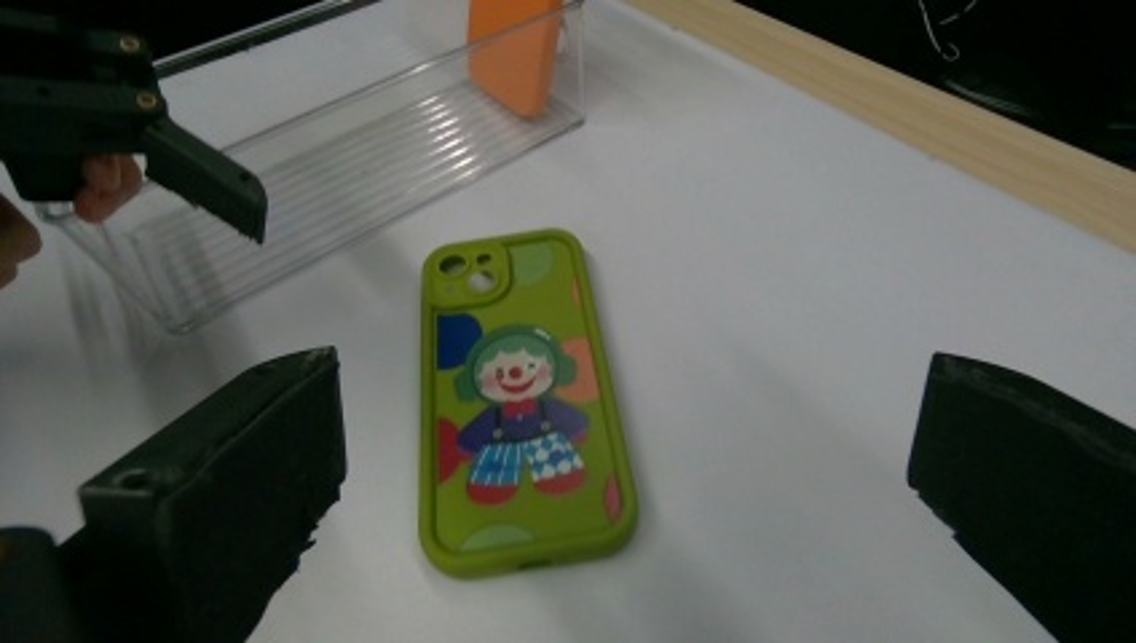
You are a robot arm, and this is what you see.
Tell me the distance from the viewpoint to the green case.
Options: 387 mm | 204 mm
204 mm

the green case how wide
Options: 74 mm | 264 mm | 140 mm
74 mm

Depth reading at the thin orange phone?
Options: 555 mm | 354 mm
354 mm

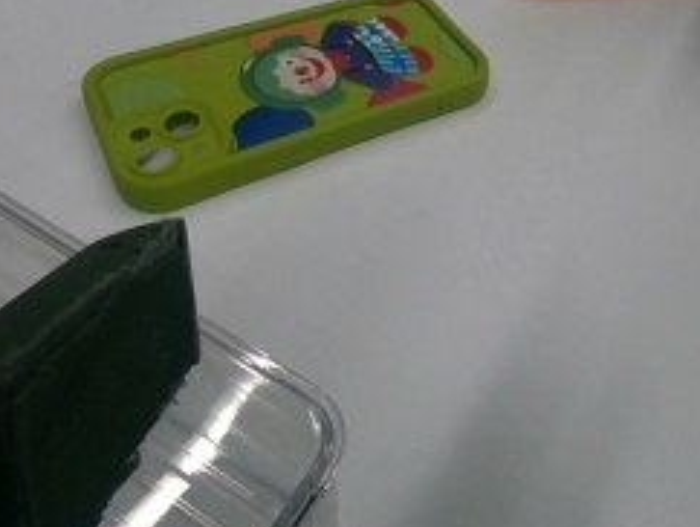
Tell me the distance from the viewpoint to the green case.
Options: 366 mm | 569 mm | 236 mm | 152 mm
236 mm

